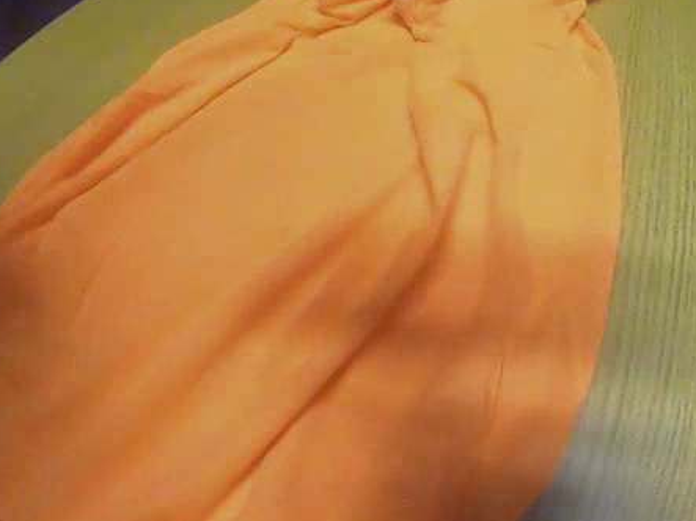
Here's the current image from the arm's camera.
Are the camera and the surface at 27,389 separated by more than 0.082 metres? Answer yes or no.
yes
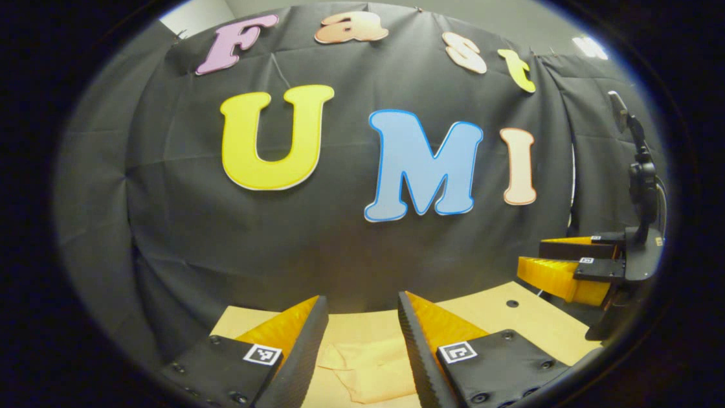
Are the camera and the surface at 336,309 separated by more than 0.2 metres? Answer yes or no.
yes
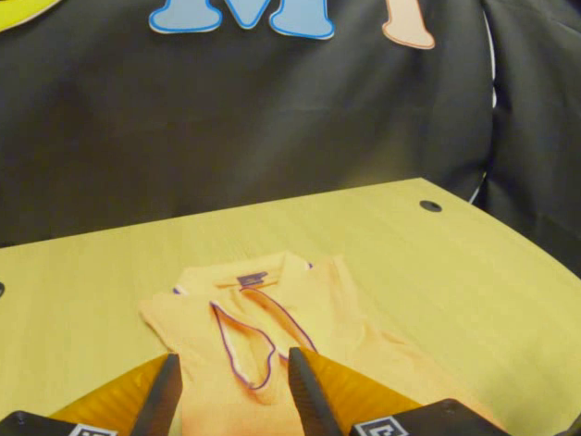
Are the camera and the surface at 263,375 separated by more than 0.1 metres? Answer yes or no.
yes
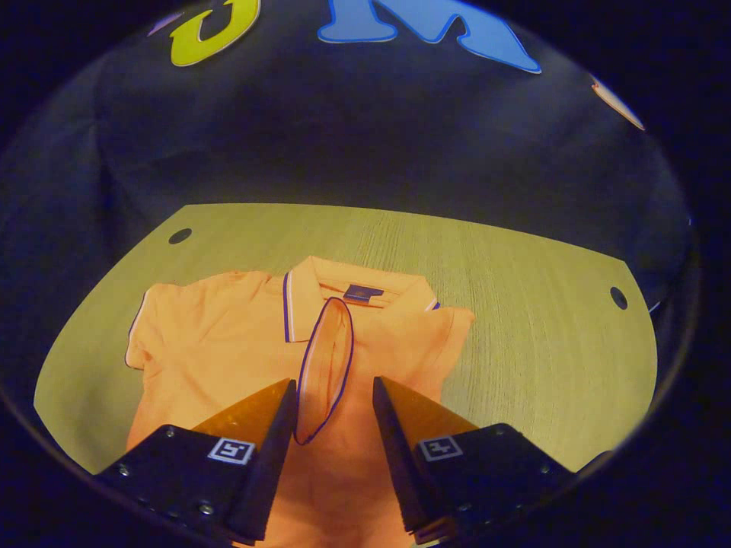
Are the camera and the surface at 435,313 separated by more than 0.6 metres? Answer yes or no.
no
